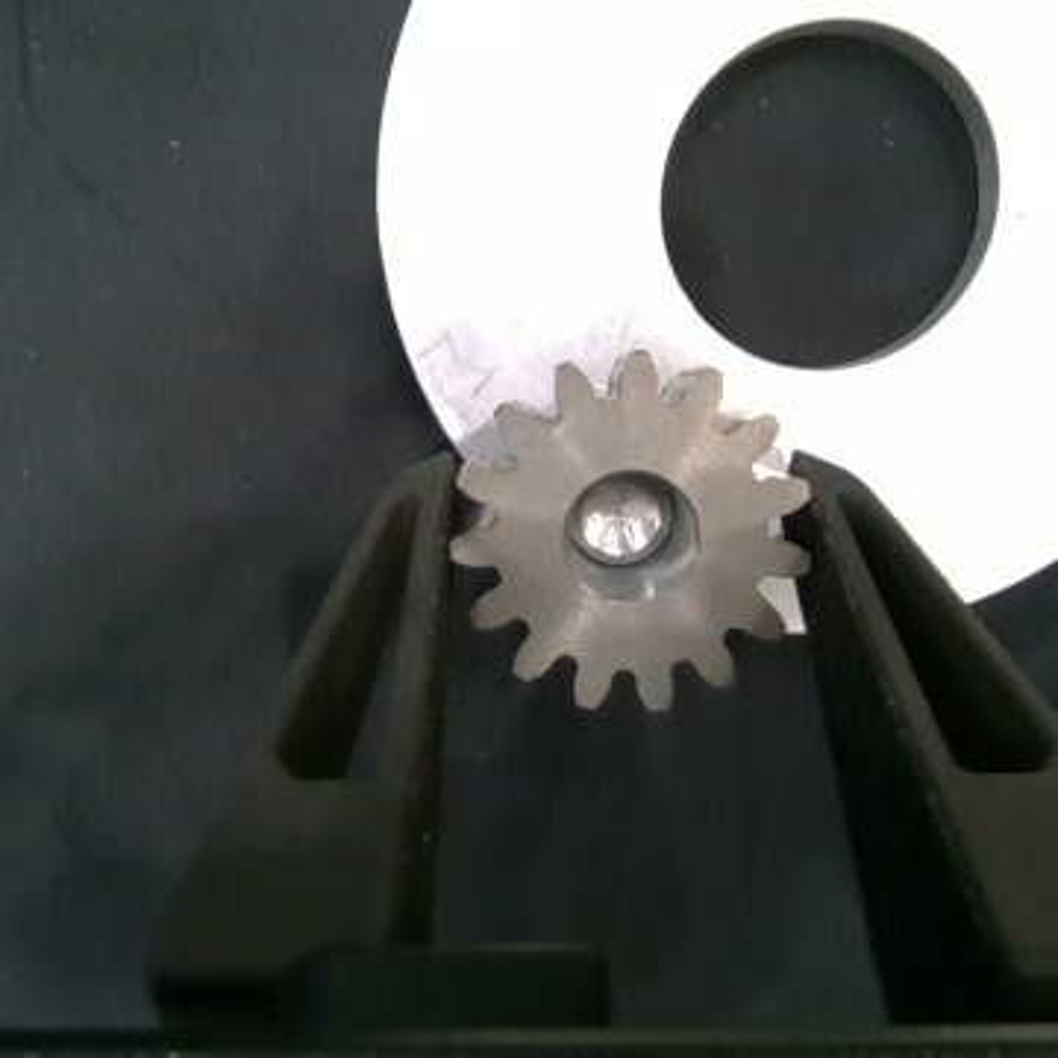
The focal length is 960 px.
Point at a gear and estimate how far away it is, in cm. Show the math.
Pixel: (630, 548)
Edges: (630, 354), (630, 671)
Span in the image = 671 - 354 = 317 px
Real span ≈ 3.6 cm
Depth = focal length · real span / span in the image = 960 · 3.6 / 317 = 10.9 cm
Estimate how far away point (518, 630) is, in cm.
16.9
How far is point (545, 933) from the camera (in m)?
0.182
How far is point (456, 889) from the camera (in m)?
0.181
